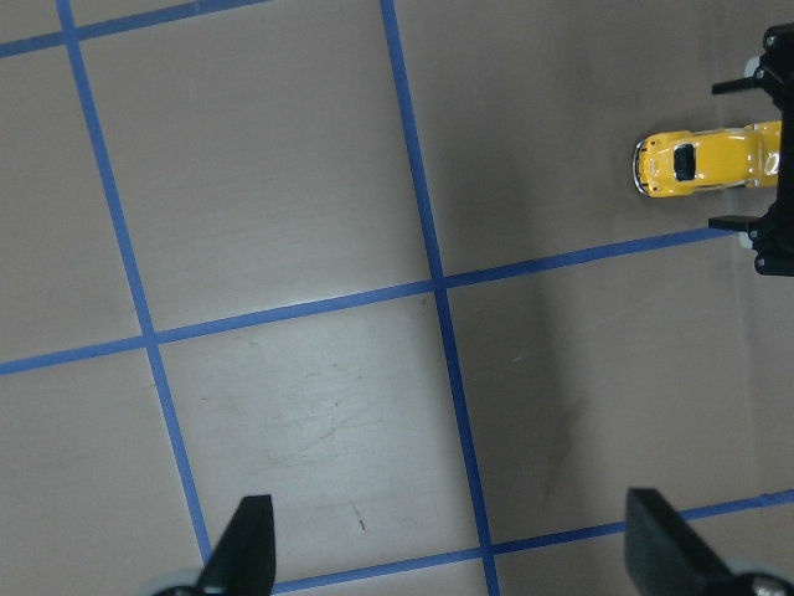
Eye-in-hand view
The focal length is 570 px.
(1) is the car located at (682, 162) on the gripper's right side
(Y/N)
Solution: Y
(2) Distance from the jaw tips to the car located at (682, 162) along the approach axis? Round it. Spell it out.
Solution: twenty-seven centimetres
